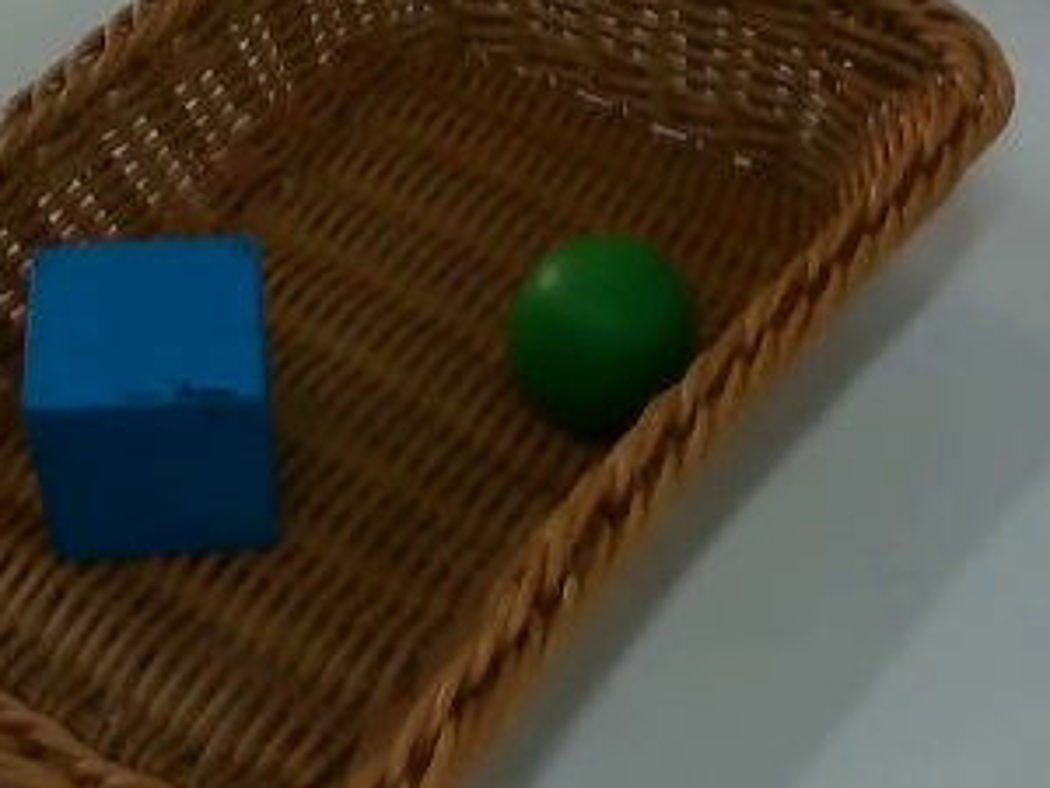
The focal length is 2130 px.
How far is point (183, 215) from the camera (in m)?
0.543
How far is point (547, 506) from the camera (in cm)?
48.4
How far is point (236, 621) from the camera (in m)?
0.464
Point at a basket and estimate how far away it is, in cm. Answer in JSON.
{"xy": [474, 43], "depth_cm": 59.0}
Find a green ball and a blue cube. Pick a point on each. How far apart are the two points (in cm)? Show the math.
Green ball: at (607, 306), depth ≈ 47.4 cm
Blue cube: at (148, 408), depth ≈ 43.3 cm
Offset in the image plane ≈ 10.2 cm
Depth offset = 47.4 - 43.3 = 4.1 cm
Total distance = √(offset in the image plane² + depth offset²) = √(10.2² + 4.1²) = 11.0 cm
